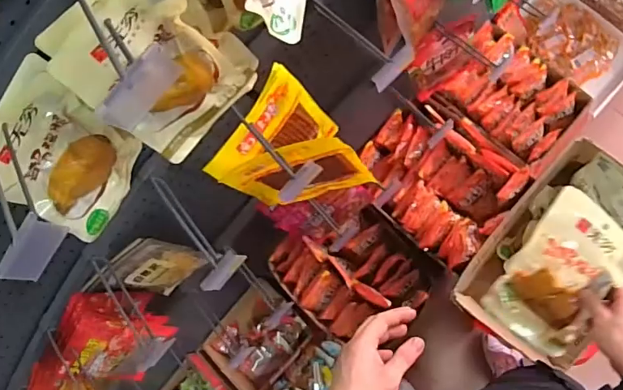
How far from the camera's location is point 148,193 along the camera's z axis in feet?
2.452

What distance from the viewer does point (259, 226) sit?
48.33 inches

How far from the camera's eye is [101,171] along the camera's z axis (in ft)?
1.823

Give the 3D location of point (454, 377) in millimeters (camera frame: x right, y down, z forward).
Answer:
(375, 512, 1281)

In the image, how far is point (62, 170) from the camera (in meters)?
0.504

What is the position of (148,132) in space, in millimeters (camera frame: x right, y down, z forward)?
(-183, -66, 529)

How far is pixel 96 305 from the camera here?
0.748 m

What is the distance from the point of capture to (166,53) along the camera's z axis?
0.461 metres

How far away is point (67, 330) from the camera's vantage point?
0.666m

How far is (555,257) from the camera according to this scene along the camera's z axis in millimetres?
576

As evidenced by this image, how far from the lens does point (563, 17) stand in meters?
1.226

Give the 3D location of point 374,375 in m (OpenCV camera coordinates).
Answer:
(0.053, 0.171, 0.450)

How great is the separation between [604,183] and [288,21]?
2.029ft
